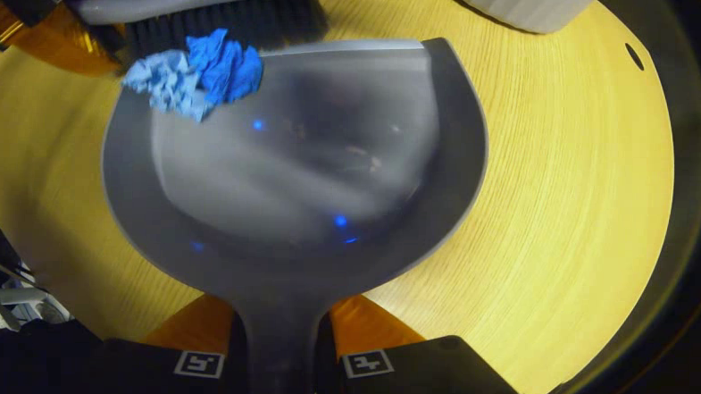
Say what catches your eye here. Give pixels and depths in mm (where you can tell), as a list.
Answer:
- paper ball (206, 68)
- broom (217, 11): 114 mm
- dustpan (320, 185): 156 mm

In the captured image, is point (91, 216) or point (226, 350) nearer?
point (226, 350)

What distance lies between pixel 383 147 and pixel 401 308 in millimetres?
106

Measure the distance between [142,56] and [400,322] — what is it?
211 millimetres

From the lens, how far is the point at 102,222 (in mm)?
147

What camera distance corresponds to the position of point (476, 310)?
0.158 m

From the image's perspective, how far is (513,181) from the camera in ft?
0.543

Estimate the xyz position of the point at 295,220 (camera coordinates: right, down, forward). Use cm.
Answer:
(-3.0, 1.5, 15.3)

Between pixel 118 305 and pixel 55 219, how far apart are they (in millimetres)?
104

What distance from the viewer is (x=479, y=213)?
162mm

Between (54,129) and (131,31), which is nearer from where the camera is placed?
(131,31)

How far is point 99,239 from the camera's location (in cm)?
14.6

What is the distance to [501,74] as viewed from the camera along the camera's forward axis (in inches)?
6.83

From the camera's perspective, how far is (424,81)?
163mm

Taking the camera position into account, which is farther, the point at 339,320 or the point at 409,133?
the point at 409,133

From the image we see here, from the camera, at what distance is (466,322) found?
157 millimetres

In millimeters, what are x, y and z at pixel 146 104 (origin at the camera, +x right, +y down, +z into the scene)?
(-130, -66, 139)

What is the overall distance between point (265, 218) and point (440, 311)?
4.84 inches
